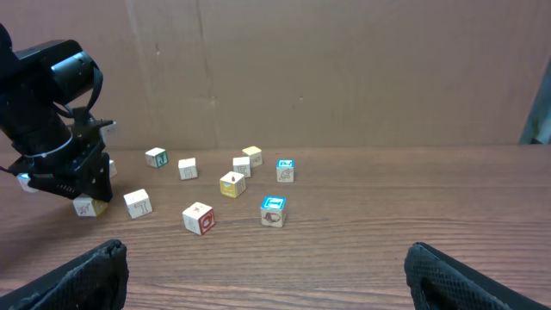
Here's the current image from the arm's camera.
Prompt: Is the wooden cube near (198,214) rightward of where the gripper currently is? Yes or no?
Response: No

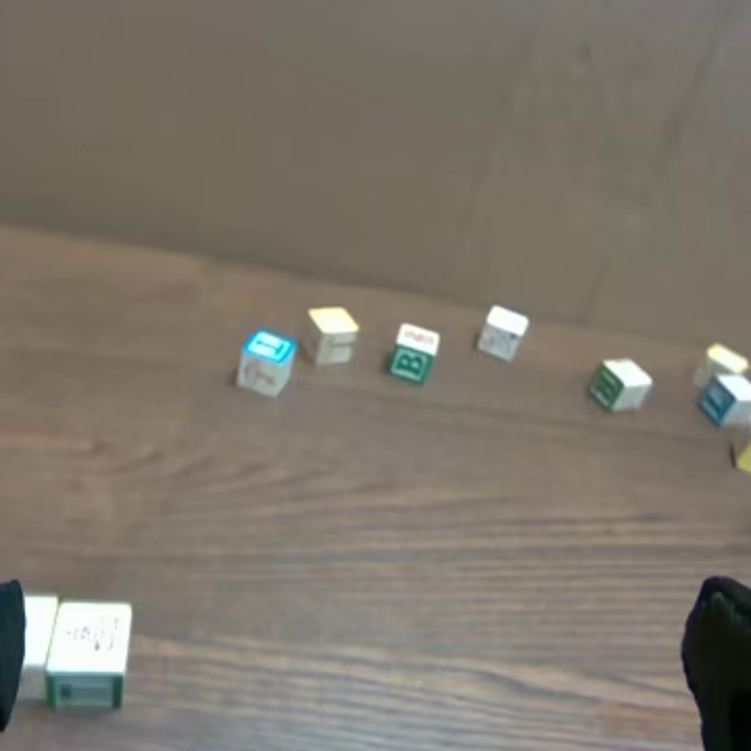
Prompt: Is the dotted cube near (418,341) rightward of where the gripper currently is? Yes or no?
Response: Yes

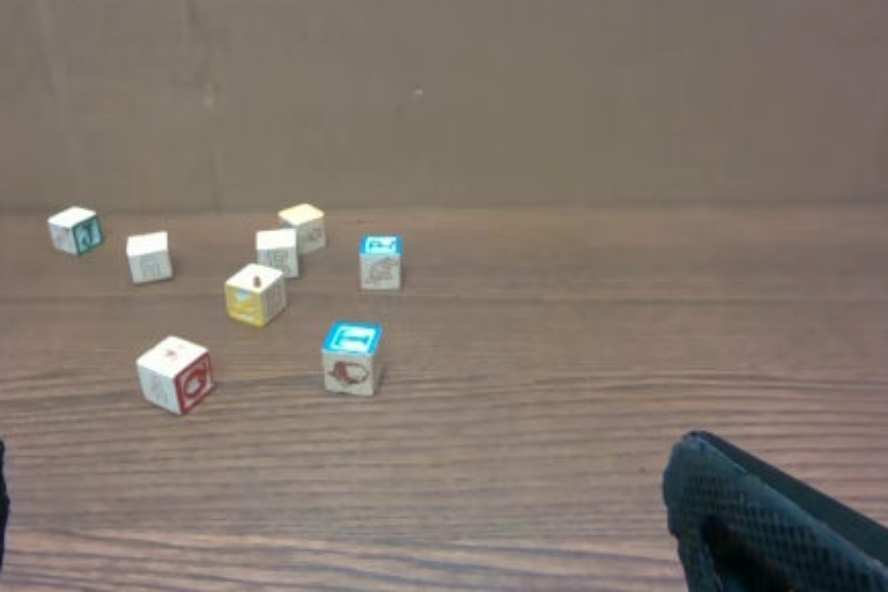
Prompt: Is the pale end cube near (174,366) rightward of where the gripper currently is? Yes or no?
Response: No

